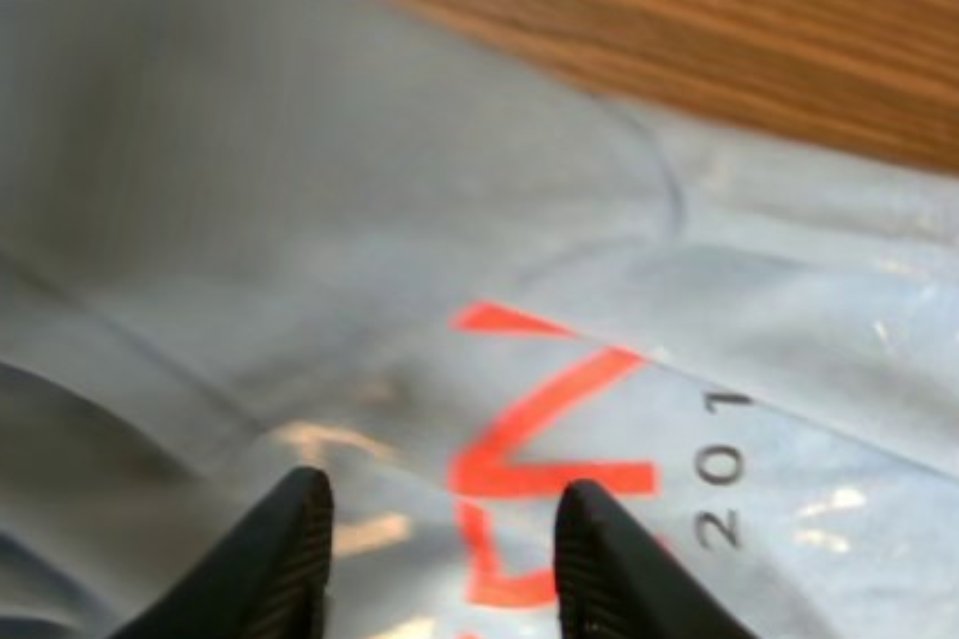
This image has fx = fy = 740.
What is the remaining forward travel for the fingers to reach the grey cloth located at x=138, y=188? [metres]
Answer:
0.04 m
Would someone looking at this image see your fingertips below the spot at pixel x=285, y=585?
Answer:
no
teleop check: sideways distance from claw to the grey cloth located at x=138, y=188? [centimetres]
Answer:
left by 5 cm
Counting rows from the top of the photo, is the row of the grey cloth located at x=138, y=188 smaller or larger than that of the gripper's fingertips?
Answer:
smaller
